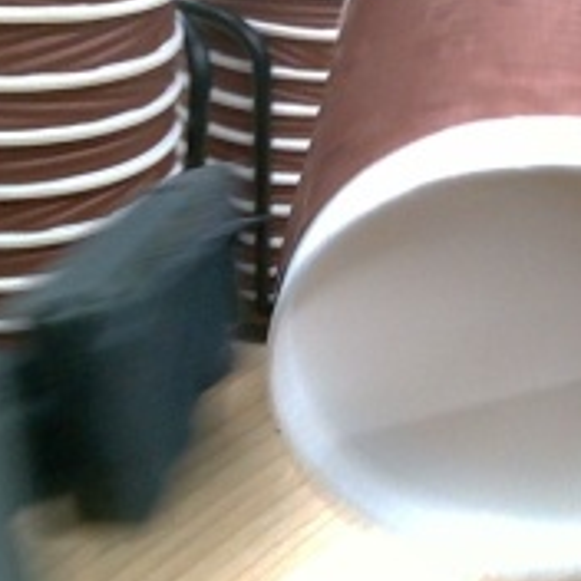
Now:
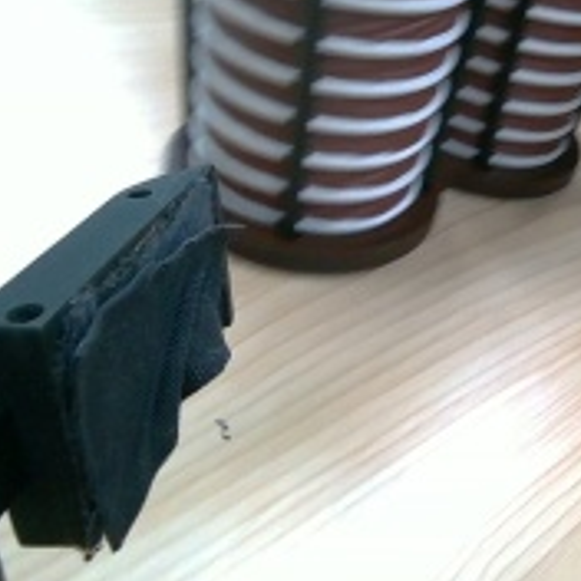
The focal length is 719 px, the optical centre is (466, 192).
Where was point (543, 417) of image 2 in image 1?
out of view
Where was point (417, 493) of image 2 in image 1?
out of view
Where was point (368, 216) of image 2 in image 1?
hidden
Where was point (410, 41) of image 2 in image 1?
[92, 218]
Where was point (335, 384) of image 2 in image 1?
out of view
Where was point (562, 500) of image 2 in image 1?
out of view
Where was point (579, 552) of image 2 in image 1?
out of view
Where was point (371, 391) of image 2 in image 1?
out of view
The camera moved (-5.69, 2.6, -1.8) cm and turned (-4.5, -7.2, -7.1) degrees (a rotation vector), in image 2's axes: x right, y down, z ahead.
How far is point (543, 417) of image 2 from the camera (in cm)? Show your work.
Match in image 1: out of view, so can't triangulate
Estimated depth ≈ 22.4 cm
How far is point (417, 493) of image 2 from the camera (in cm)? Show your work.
Match in image 1: out of view, so can't triangulate
Estimated depth ≈ 19.1 cm
